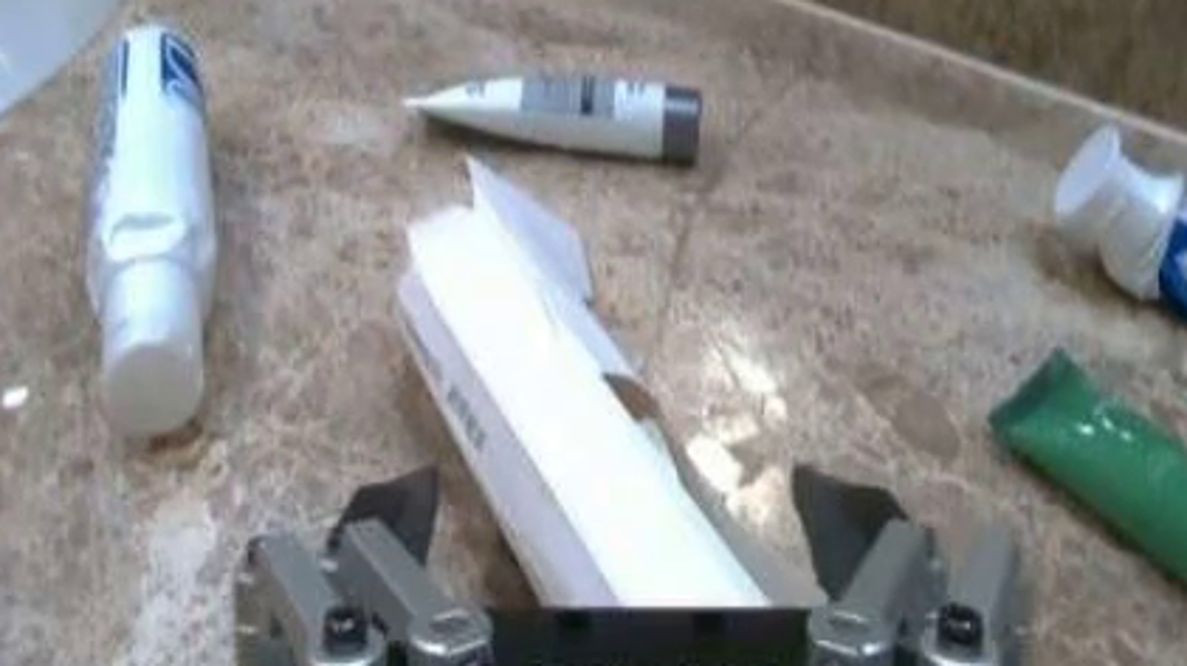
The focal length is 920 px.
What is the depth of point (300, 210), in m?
0.339
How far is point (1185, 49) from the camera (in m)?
0.369
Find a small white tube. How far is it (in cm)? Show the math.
Position in the image: (153, 246)
Edge pixels: (142, 436), (162, 30)
Span in the image = sqrt((162 - 142)^2 + (436 - 30)^2) = 406 px
Physical span: about 12.8 cm
Distance = focal length * physical span / span in the image = 920 * 12.8 / 406 = 29.0 cm
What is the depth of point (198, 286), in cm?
27.5
